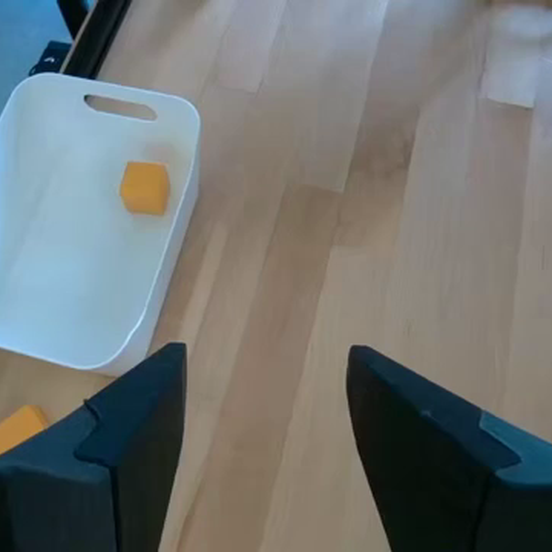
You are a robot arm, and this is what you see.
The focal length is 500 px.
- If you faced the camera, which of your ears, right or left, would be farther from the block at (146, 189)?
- Left
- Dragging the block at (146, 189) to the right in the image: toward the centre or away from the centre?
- Toward the centre
